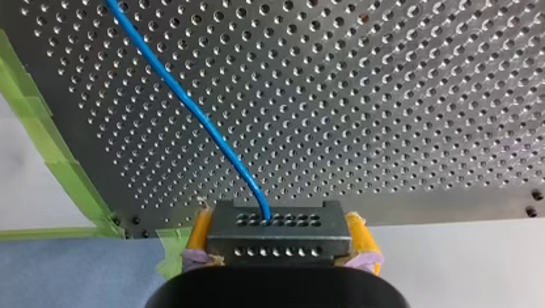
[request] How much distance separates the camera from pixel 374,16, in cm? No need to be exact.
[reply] 33 cm
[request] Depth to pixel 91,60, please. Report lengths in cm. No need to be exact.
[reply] 38 cm
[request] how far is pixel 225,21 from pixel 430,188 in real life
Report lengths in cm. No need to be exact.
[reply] 30 cm
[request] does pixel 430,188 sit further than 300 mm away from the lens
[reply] Yes
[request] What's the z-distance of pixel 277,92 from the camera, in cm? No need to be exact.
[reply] 39 cm
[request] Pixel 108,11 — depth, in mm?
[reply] 348 mm
